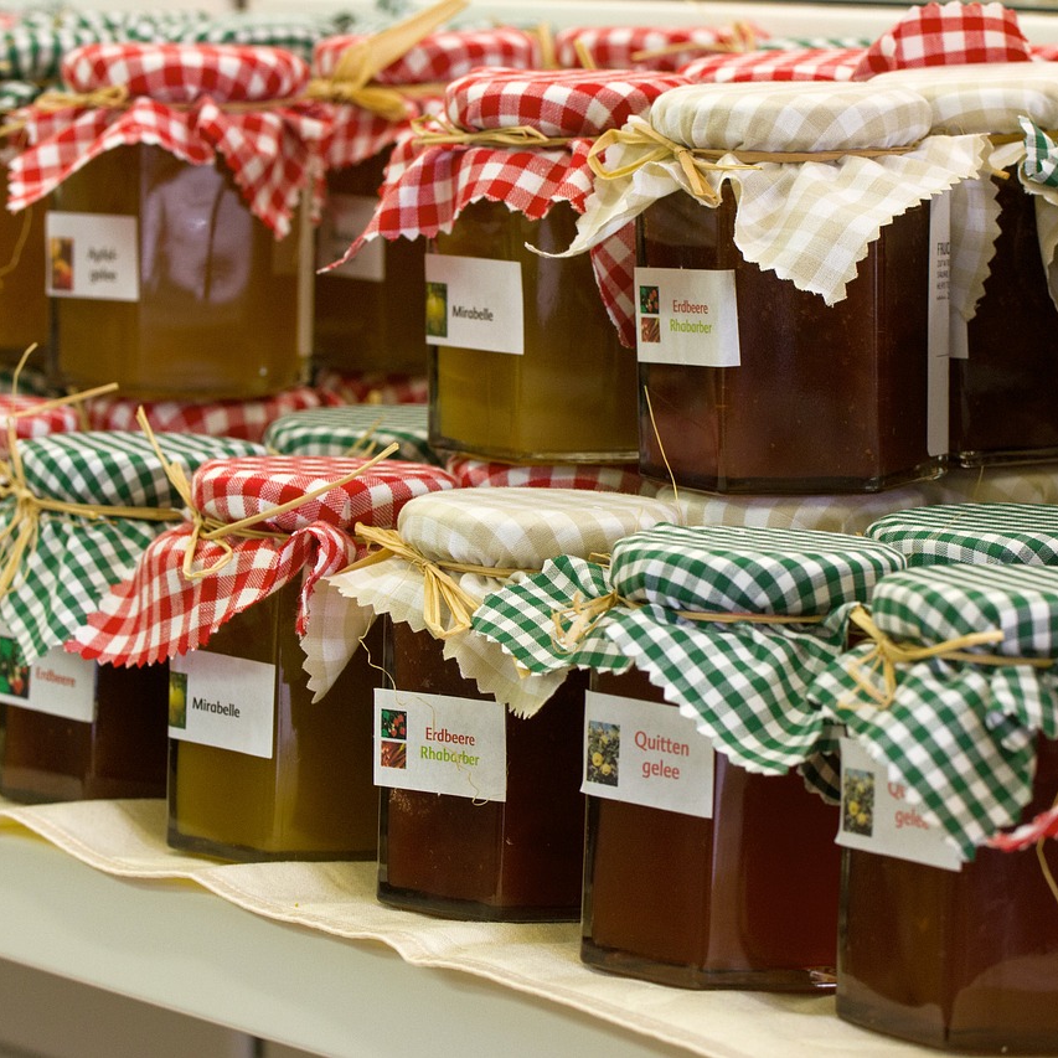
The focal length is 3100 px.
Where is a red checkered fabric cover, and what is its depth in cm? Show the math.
Position in the image: (251, 564)
Opposite edges: (73, 650), (429, 465)
Apparent size = √((429 - 73)² + (650 - 465)²) = 401 px
Real size ≈ 12.5 cm
Distance from the camera = focal length · real size / apparent size = 3100 · 12.5 / 401 = 96.6 cm
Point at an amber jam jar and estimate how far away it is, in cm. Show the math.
Position in the image: (713, 881)
Opposite edges: (589, 832), (834, 928)
Apparent size = √((834 - 589)² + (928 - 832)²) = 263 px
Real size ≈ 7.3 cm
Distance from the camera = focal length · real size / apparent size = 3100 · 7.3 / 263 = 86.0 cm
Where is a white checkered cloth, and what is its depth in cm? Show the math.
Position in the image: (495, 548)
Opposite edges: (314, 595), (654, 501)
Apparent size = √((654 - 314)² + (595 - 501)²) = 353 px
Real size ≈ 10.4 cm
Distance from the camera = focal length · real size / apparent size = 3100 · 10.4 / 353 = 91.3 cm
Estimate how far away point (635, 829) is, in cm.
87.0
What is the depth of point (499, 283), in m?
1.000
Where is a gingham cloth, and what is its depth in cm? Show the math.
Position in the image: (705, 654)
Opposite edges: (480, 612), (845, 634)
Apparent size = √((845 - 480)² + (634 - 612)²) = 366 px
Real size ≈ 10.0 cm
Distance from the camera = focal length · real size / apparent size = 3100 · 10.0 / 366 = 84.7 cm
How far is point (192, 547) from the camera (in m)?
0.970
